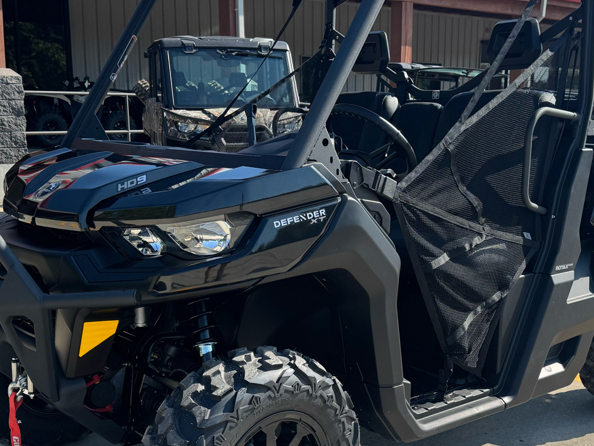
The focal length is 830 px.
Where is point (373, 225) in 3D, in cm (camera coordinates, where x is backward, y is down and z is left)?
(-262, 1, -24)

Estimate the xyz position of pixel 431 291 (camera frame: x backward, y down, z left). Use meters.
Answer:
(-2.96, 0.25, -0.48)

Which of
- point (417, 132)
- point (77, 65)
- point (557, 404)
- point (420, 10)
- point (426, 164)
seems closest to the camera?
point (426, 164)

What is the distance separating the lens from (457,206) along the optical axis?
9.88 feet

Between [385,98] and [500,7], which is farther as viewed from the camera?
[500,7]

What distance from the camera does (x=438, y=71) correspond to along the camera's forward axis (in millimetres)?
9047

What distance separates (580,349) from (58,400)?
2202mm

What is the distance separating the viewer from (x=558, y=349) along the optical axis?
3572 mm

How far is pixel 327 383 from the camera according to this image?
2582 millimetres

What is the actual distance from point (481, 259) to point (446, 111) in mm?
655

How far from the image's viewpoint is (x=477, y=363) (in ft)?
10.4

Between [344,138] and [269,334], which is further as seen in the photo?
[344,138]

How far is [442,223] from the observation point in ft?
9.69

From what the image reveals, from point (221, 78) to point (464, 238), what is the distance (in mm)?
6441

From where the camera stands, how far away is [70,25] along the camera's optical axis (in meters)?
17.8

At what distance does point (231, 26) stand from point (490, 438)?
10.7 metres

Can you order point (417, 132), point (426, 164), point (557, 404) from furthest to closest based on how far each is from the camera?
point (557, 404) > point (417, 132) > point (426, 164)

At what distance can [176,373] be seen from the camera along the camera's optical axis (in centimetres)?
285

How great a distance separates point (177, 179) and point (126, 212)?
18 cm

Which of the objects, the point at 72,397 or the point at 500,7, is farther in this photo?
the point at 500,7

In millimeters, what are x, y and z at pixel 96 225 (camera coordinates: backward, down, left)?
(-2410, 8, 571)

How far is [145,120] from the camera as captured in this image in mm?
10200

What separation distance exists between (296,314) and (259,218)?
65 centimetres
